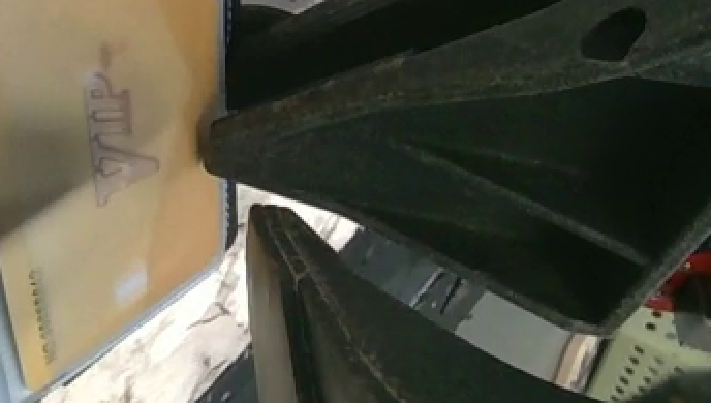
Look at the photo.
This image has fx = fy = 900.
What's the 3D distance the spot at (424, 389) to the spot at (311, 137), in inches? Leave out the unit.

3.5

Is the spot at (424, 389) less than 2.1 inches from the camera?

no

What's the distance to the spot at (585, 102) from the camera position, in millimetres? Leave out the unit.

149

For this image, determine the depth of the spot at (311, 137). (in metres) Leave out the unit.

0.163

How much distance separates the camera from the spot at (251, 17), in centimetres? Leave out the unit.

18.3

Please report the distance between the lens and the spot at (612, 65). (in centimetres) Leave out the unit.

13.1

